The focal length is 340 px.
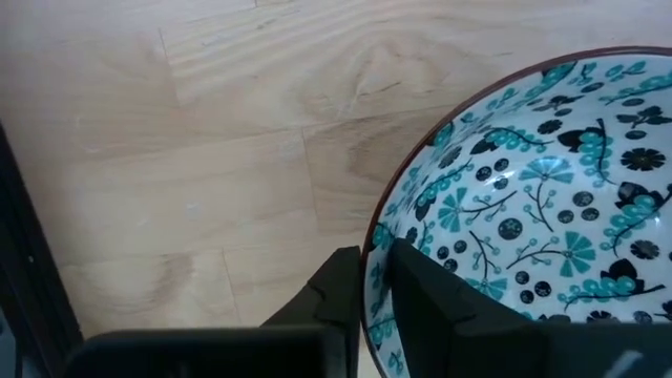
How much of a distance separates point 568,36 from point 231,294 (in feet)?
0.58

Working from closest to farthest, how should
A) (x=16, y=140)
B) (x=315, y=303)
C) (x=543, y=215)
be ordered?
1. (x=315, y=303)
2. (x=543, y=215)
3. (x=16, y=140)

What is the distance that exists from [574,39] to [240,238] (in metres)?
0.16

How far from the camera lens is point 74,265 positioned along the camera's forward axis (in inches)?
6.48

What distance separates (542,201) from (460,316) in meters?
0.09

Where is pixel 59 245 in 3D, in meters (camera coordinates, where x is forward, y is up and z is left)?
(0.163, -0.025, 0.135)

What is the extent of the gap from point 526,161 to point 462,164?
0.084 ft

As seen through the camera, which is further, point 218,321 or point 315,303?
point 218,321

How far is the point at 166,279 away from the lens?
162 mm

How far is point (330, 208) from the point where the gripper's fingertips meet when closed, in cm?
4.2

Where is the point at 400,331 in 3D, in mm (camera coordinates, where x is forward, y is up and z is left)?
(91, -37, -17)

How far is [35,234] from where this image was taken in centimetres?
15.7

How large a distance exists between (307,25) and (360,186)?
2.64 inches

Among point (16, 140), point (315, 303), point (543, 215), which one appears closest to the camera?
point (315, 303)

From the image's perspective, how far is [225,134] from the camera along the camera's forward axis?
0.14 meters

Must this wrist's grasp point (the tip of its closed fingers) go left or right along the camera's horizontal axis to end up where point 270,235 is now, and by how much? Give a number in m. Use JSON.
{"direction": "left", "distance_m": 0.041}

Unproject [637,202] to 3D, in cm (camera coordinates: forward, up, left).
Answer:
(12.2, -0.3, -10.8)

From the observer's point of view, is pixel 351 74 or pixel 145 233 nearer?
pixel 351 74

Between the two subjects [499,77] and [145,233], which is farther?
[145,233]

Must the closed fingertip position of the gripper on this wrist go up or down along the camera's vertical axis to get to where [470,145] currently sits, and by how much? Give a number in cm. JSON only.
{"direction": "up", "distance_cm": 3.5}

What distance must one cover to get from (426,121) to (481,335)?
0.332ft

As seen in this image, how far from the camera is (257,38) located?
13.4 cm

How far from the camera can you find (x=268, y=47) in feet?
0.44

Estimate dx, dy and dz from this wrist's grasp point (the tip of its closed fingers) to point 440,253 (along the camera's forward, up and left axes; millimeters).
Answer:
(15, -3, -27)

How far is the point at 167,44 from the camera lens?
5.40 inches

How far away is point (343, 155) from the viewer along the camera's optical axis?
0.466 ft

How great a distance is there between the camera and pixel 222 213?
0.15m
